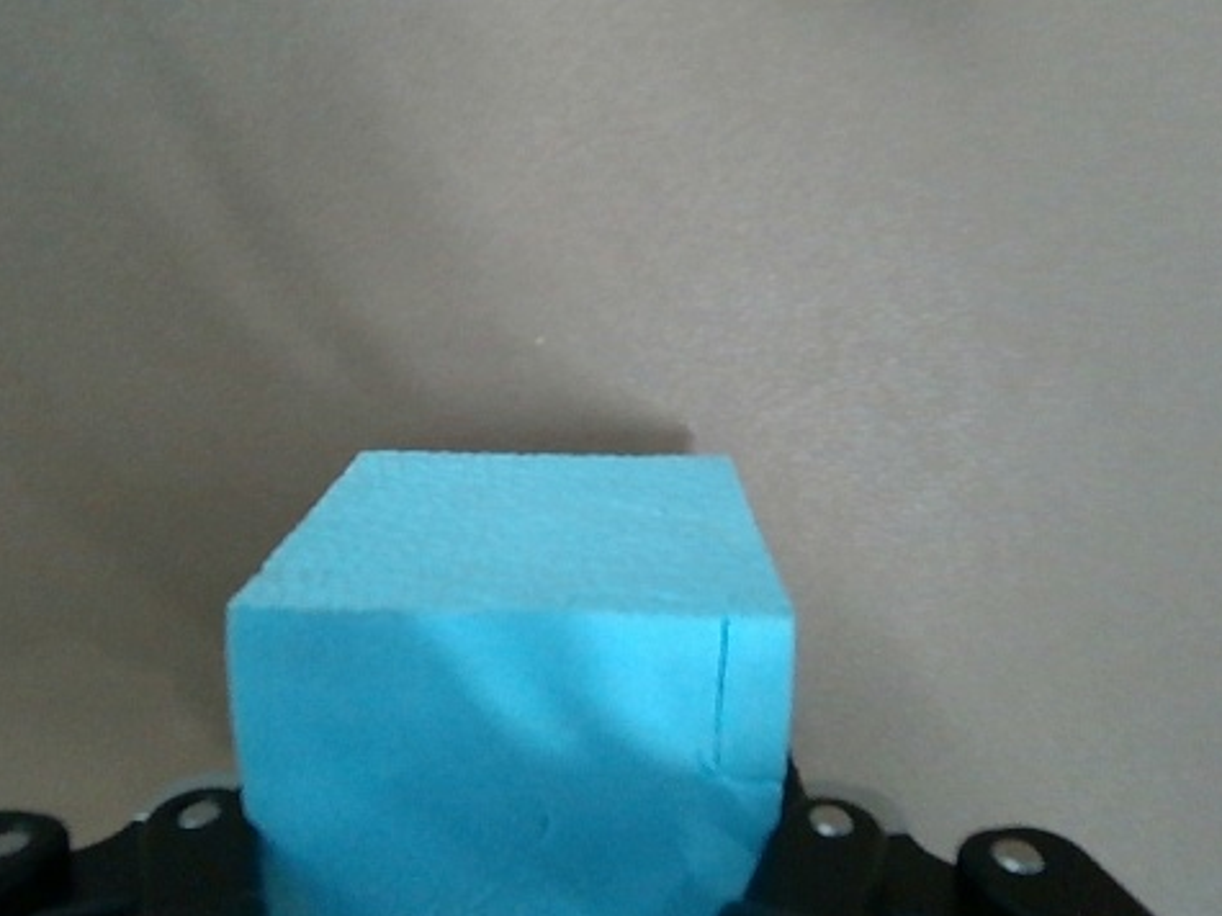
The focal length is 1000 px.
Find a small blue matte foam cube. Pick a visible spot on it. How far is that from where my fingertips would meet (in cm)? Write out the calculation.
Where the fingertips would meet: pixel (542, 756), depth ≈ 16.4 cm
Small blue matte foam cube: pixel (513, 662), depth ≈ 10.5 cm
Forward = object depth − fingertip depth = 10.5 − 16.4 = -5.9 cm
Right of the fingertips ≈ 0.1 cm
Down from the fingertips ≈ -3.2 cm
Distance = √(forward² + right² + down²) = √((-5.9)² + 0.1² + (-3.2)²) = 6.7 cm
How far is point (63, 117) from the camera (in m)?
0.15
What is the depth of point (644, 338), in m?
0.16
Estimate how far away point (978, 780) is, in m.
0.18
